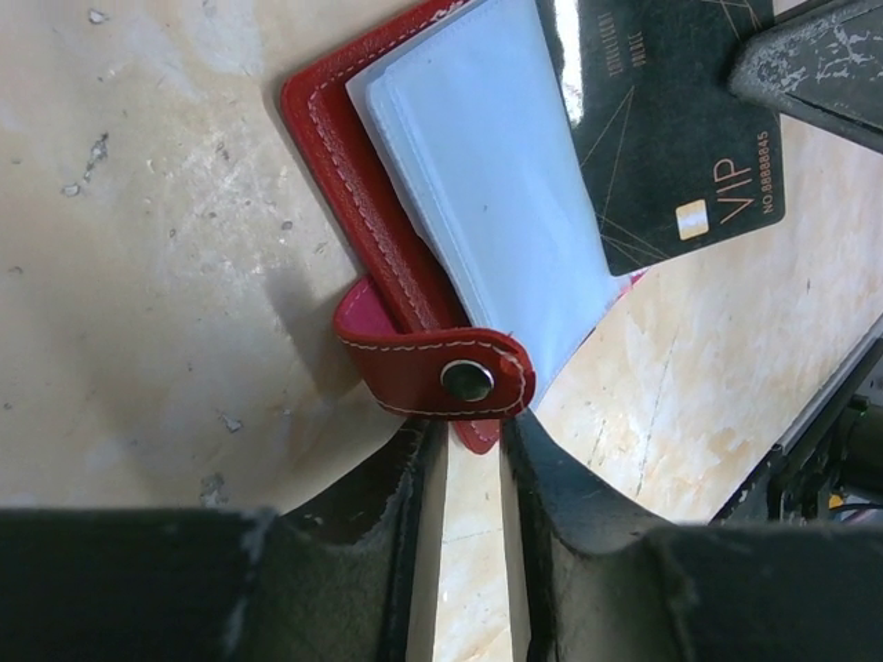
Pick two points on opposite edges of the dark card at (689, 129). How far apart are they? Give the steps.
Actual span ≈ 5.6 cm
Edges: (574, 137), (778, 124)
Span in the image = √((778 - 574)² + (137 - 124)²) = 204 px
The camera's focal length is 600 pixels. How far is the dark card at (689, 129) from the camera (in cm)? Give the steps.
Distance from the camera = focal length × actual span / span in the image = 600 × 5.6 / 204 = 16.5 cm
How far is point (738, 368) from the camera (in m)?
0.282
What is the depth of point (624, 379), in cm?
21.4
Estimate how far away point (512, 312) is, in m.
0.144
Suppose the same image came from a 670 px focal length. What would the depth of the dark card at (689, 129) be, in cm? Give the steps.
Distance from the camera = focal length × actual span / span in the image = 670 × 5.6 / 204 = 18.4 cm
